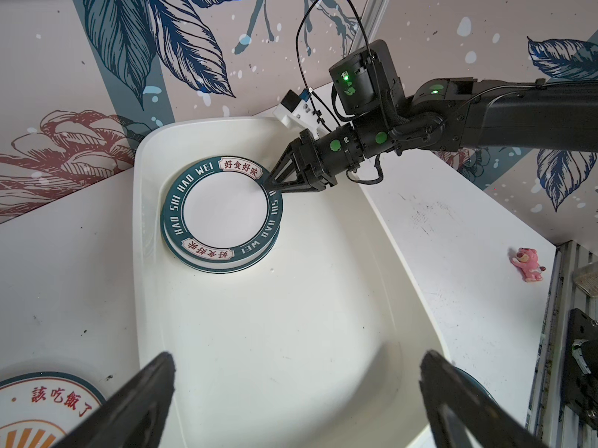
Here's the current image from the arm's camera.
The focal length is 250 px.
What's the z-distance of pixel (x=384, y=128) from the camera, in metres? Pixel (x=384, y=128) sits about 0.325 metres away.
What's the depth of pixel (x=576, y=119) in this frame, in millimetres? About 230 millimetres.
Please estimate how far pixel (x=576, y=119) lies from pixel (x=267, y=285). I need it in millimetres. It's about 380 millimetres.
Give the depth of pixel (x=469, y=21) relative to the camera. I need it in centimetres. 54.9 centimetres or so.
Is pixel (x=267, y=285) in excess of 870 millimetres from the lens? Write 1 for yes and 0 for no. 0
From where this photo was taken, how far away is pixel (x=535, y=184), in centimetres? Its depth is about 62.5 centimetres.
